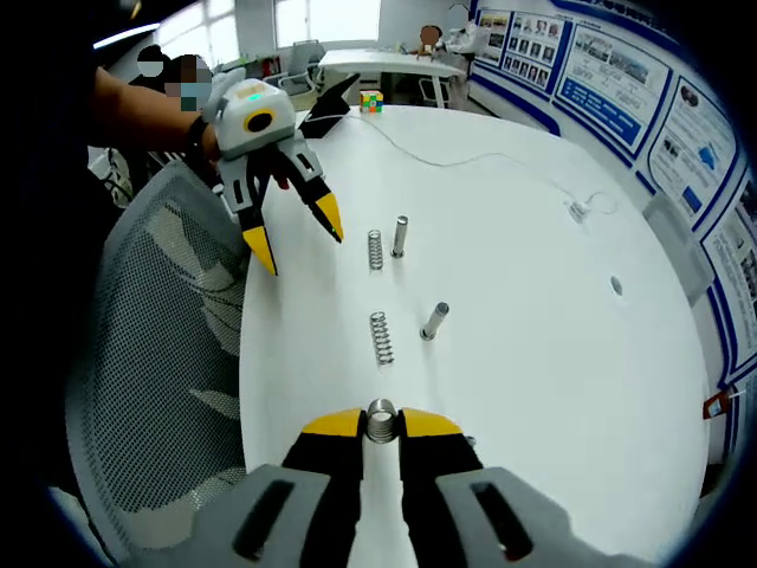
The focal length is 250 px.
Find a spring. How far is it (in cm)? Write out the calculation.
Position in the image: (380, 330)
Endpoints: (376, 313), (386, 363)
Apparent span = sqrt((386 - 376)^2 + (363 - 313)^2) = 51 px
Actual span: about 5.3 cm
Depth = focal length * actual span / apparent span = 250 * 5.3 / 51 = 26.0 cm
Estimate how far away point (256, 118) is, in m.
0.147
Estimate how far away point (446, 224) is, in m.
0.336
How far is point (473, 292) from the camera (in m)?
0.281
